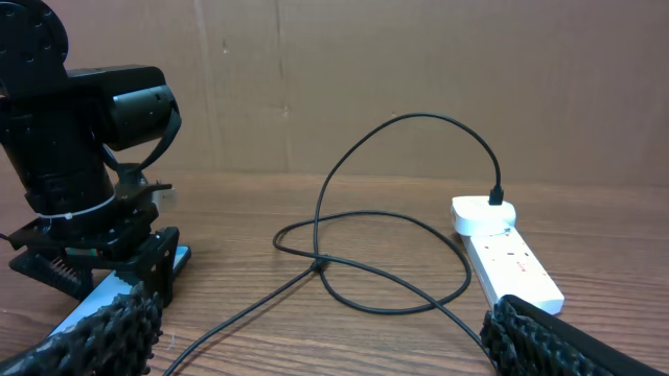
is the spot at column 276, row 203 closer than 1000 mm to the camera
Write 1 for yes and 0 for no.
1
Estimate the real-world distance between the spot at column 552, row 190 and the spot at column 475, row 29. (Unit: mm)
About 289 mm.
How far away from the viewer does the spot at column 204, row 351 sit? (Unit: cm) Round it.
About 30 cm.
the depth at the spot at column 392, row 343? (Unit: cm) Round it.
About 30 cm.
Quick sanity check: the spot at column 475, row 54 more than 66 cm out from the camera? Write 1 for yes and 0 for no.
0
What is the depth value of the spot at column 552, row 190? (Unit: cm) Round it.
About 56 cm.
